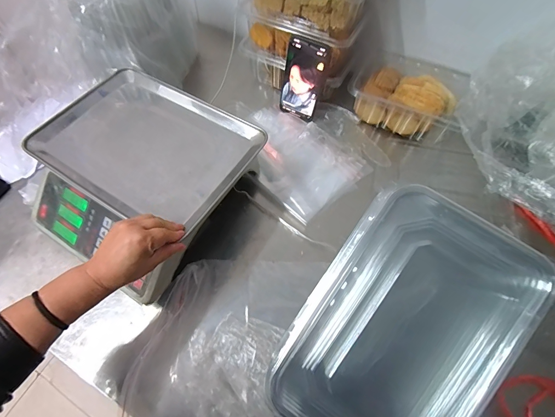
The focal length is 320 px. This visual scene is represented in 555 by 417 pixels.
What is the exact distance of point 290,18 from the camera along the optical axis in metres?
0.596

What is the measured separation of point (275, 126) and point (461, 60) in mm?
392

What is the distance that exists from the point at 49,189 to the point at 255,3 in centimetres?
50.1

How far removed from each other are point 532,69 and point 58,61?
0.721 meters

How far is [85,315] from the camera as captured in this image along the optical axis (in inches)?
19.05

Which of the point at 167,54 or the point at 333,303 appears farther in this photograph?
the point at 167,54

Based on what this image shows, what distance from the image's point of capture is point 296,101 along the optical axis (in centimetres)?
66.7

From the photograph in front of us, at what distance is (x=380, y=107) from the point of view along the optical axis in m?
0.637

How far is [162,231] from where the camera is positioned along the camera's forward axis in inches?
14.57

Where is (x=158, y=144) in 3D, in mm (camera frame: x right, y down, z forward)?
(-193, -103, 500)

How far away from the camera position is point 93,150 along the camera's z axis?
493 millimetres

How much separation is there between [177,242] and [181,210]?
57mm

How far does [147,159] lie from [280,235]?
257 millimetres

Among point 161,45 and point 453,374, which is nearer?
point 453,374

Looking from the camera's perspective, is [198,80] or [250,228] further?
[198,80]

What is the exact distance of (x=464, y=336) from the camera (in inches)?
11.60

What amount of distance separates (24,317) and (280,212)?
40.4 cm

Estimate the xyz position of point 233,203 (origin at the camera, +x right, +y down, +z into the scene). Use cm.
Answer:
(-8.3, -1.0, 58.6)

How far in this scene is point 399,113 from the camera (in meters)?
0.628

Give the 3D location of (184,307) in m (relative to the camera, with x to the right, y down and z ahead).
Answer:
(-0.147, 0.155, 0.486)

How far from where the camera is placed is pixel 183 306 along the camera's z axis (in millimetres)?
485

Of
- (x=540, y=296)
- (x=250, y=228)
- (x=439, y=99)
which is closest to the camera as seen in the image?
(x=540, y=296)

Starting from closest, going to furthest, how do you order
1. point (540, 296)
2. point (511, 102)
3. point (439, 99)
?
point (540, 296)
point (511, 102)
point (439, 99)
